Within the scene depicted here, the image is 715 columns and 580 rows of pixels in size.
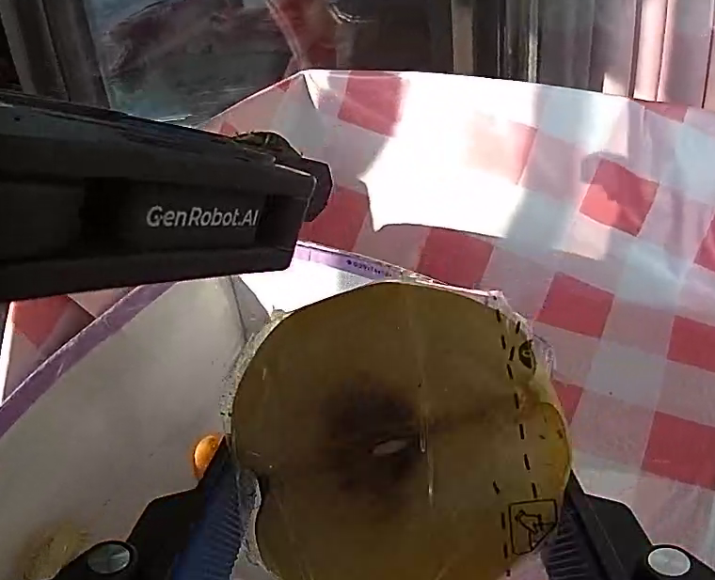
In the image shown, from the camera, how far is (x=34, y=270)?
0.065 meters

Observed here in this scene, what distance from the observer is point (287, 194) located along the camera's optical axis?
0.097 metres

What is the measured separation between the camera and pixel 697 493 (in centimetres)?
32.1

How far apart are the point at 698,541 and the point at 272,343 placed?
0.331 metres

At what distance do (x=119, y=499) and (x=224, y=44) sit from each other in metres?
1.992

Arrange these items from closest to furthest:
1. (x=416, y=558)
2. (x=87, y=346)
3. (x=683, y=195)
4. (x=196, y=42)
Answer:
(x=416, y=558)
(x=87, y=346)
(x=683, y=195)
(x=196, y=42)

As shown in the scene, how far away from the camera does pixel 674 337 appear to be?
431 millimetres

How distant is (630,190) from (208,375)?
1.221 ft

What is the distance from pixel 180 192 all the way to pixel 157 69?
2.192 metres

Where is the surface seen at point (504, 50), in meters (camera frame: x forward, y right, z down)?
(0.510, 0.138, -0.230)

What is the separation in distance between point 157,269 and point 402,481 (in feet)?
0.174

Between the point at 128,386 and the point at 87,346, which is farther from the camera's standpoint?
the point at 128,386

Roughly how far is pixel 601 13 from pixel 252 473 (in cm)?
70.5

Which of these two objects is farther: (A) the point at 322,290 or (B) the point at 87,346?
(A) the point at 322,290

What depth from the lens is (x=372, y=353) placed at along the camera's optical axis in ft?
0.339

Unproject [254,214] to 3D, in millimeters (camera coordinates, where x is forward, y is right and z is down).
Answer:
(94, -17, -12)

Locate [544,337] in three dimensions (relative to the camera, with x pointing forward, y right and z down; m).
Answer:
(0.453, 0.151, 0.038)

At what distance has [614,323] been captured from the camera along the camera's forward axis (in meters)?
0.453

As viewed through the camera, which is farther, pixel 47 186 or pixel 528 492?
pixel 528 492

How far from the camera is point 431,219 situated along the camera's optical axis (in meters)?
0.509

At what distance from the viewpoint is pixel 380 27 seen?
65.2cm

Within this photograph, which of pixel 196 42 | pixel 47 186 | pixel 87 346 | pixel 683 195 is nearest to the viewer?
pixel 47 186

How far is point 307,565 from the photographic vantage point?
9.4 centimetres
